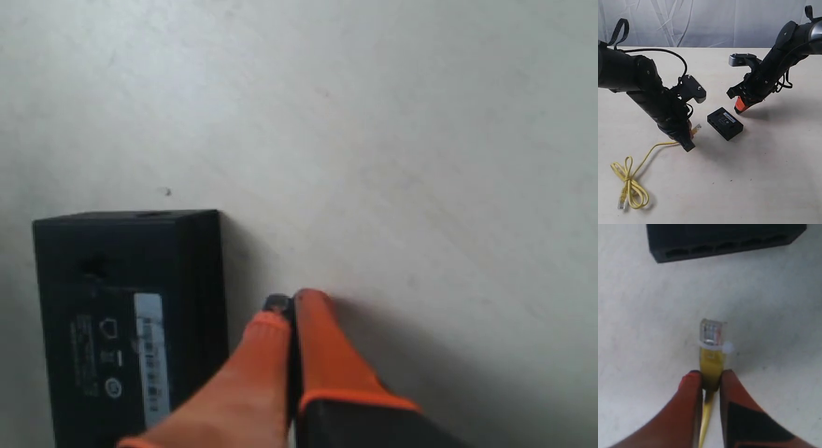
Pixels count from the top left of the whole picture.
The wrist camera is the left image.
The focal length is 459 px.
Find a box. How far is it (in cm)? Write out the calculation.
Location: (131, 316)
Opposite edges: (43, 333), (226, 321)
Apparent size = sqrt((226 - 43)^2 + (333 - 321)^2) = 183 px
Real size ≈ 5.3 cm
Distance = focal length * real size / apparent size = 459 * 5.3 / 183 = 13.3 cm
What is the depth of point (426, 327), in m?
0.12
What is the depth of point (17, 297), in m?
0.18
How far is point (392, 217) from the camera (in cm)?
12.1
